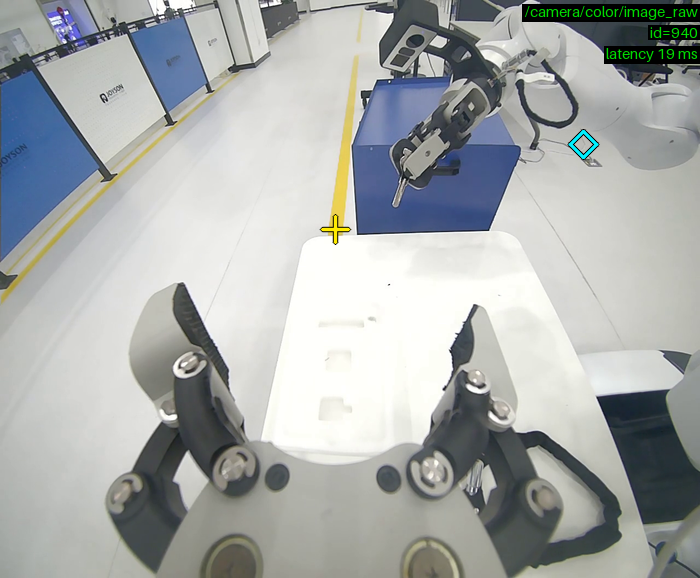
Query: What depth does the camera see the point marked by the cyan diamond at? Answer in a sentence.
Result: It's about 2.15 metres away.
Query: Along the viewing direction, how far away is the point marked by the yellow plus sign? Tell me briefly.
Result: Maybe 1.75 metres.
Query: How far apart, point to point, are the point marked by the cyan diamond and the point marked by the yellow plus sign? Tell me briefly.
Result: About 2.41 metres, straight-line.
